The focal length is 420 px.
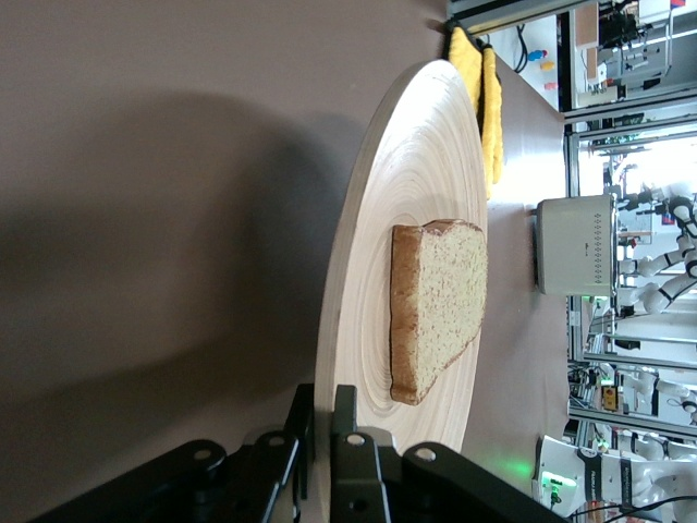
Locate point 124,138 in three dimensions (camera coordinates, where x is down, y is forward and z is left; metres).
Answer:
(-0.060, 0.196, 0.106)

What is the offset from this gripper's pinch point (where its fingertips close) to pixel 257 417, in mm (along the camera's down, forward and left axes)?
(34, 102, 49)

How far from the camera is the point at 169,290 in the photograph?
0.705 ft

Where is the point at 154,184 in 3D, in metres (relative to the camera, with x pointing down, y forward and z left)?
(-0.040, 0.208, 0.098)

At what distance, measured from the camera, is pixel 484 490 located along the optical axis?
9.6cm

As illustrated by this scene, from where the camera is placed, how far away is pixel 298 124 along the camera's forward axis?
0.990 ft

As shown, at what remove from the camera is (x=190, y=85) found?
22.6cm

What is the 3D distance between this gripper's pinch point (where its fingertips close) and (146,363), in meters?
0.099

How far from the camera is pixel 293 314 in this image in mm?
295

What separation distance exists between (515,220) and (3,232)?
880 millimetres

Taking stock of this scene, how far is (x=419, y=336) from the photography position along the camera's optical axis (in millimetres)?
261

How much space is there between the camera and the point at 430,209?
0.962ft

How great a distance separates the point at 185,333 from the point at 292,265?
93 mm

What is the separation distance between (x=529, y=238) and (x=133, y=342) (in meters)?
0.983

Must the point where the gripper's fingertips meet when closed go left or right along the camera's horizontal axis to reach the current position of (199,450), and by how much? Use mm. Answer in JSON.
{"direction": "left", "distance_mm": 30}

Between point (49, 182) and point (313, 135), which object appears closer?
point (49, 182)

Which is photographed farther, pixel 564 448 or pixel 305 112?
pixel 564 448

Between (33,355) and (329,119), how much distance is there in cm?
25.0

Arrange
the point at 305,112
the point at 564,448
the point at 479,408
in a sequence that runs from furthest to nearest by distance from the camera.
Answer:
the point at 564,448 → the point at 479,408 → the point at 305,112

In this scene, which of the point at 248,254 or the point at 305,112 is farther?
the point at 305,112

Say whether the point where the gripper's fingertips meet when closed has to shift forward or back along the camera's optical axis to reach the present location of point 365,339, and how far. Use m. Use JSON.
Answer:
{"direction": "forward", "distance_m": 0.064}

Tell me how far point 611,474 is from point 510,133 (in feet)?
2.861

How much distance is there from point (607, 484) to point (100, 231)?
4.132 feet

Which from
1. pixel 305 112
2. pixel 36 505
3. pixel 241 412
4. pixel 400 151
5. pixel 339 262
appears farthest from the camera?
pixel 305 112

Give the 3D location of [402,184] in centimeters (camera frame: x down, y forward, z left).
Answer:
(-4.8, 24.6, -2.9)

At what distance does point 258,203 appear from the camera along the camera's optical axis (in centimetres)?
26.8

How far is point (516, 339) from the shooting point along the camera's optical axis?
2.944ft
